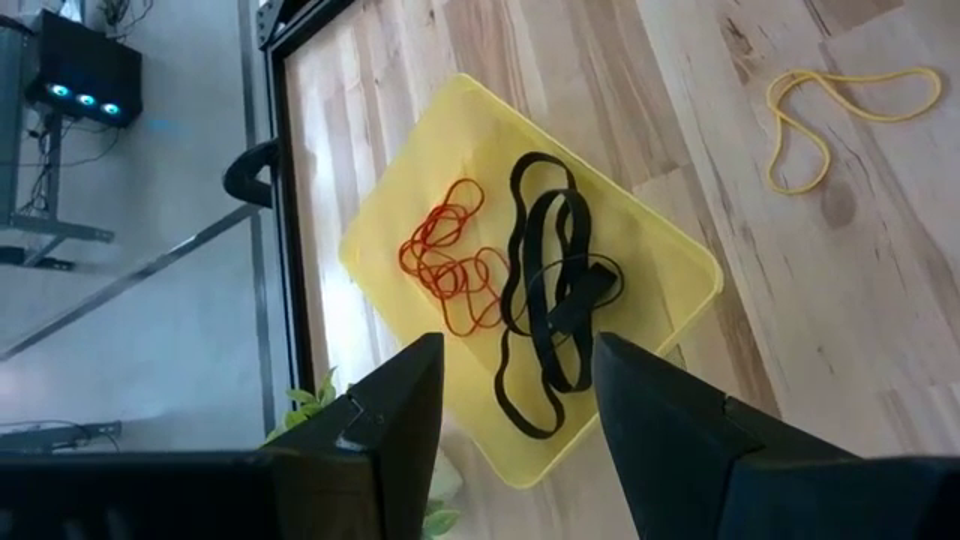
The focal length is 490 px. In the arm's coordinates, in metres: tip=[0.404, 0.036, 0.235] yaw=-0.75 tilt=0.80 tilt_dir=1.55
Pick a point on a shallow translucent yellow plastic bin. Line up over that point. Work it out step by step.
Shallow translucent yellow plastic bin: pixel (471, 135)
Going straight down, the gripper lands at: (719, 369)
Offset right in the picture: about -0.176 m
Offset up in the picture: about 0.204 m
Picture right, in the arm's axes = (cos(yaw), sin(yaw)) = (cos(-0.75), sin(-0.75)) = (0.732, -0.682)
Picture up, in the arm's axes = (-sin(yaw), cos(yaw)) = (0.682, 0.732)
Move = offset right * picture right + offset up * picture up = -0.176 * (0.732, -0.682) + 0.204 * (0.682, 0.732) = (0.010, 0.269) m
New position = tip + move = (0.404, 0.036) + (0.010, 0.269) = (0.414, 0.305) m
Length of the move = sqrt(0.010^2 + 0.269^2) = 0.269 m
Lined up to begin with (within 0.02 m)? 0.269 >= 0.02, so no
